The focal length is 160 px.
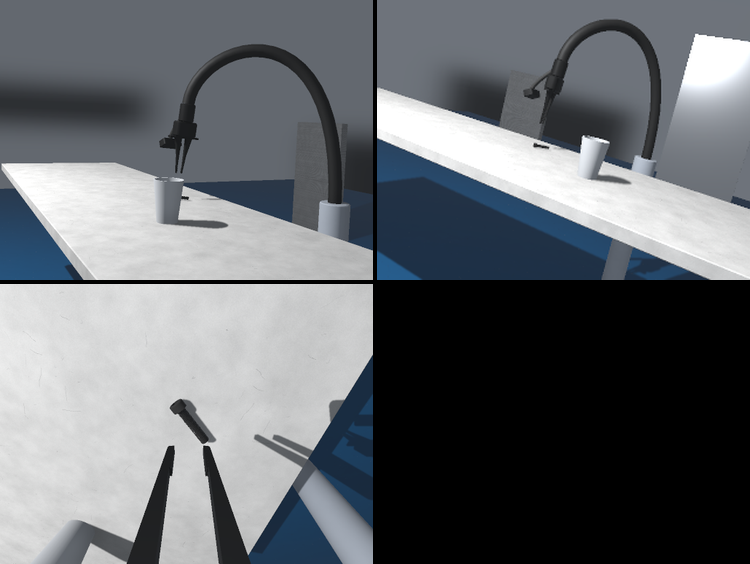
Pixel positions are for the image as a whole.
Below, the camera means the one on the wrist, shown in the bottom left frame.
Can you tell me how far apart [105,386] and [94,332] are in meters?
0.050

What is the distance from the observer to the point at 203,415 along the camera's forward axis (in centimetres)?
17.3

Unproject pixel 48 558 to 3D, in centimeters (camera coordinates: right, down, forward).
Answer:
(-19.4, 18.9, 22.6)

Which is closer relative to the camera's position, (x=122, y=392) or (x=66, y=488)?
(x=122, y=392)

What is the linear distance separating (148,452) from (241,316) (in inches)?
6.69

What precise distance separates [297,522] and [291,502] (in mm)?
235

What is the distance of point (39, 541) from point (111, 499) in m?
0.230

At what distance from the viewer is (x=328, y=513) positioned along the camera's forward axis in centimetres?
38.2

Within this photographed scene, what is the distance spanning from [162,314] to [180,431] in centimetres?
11.3

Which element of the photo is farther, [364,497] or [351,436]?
[364,497]

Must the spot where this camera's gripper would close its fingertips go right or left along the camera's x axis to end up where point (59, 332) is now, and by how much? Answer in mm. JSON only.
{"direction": "left", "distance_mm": 118}

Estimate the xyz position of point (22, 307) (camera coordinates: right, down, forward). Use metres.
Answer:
(-0.144, -0.102, 0.142)

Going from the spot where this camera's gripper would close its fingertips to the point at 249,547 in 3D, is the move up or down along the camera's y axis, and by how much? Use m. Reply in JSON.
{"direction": "down", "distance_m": 0.196}

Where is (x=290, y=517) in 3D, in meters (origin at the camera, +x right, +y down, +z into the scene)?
(0.760, 0.680, 1.179)

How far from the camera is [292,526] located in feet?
4.029

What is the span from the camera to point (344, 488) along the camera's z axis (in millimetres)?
1018

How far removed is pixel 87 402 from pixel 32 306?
90mm

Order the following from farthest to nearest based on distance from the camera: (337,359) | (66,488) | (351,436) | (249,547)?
(351,436), (249,547), (66,488), (337,359)

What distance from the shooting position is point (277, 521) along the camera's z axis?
47.75 inches

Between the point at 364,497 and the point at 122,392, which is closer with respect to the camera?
the point at 122,392

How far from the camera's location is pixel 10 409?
191mm

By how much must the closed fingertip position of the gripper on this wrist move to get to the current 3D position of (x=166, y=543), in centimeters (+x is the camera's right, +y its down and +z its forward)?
(-3.8, 20.1, 19.7)

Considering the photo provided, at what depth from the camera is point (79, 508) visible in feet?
0.873

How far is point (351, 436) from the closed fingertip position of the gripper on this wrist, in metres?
1.165

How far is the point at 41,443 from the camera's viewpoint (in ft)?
0.690

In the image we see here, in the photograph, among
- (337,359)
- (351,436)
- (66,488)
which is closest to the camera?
(337,359)

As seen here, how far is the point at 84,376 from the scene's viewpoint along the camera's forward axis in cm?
16.5
